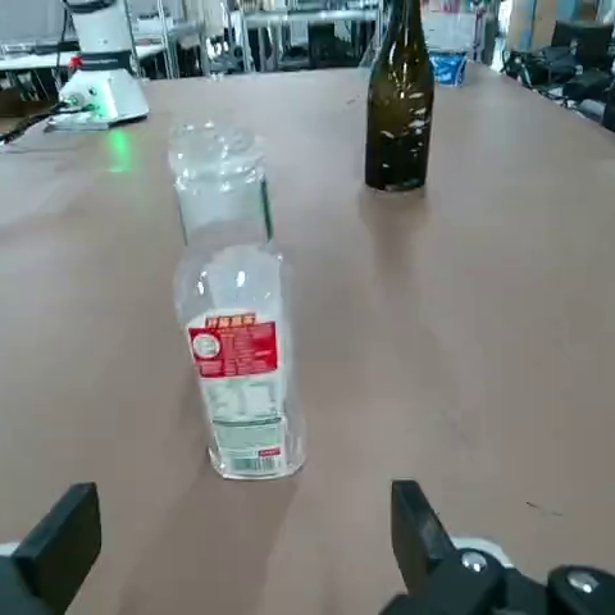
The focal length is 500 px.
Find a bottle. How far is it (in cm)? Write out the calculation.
Position in the image: (231, 306)
Edges: (177, 307), (283, 295)
Size in the image = √((283 - 177)² + (307 - 295)²) = 107 px
True size ≈ 4.9 cm
Depth = focal length · true size / size in the image = 500 · 4.9 / 107 = 22.9 cm
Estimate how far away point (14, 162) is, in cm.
93.6
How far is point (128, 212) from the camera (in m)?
0.676
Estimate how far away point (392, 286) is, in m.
0.469
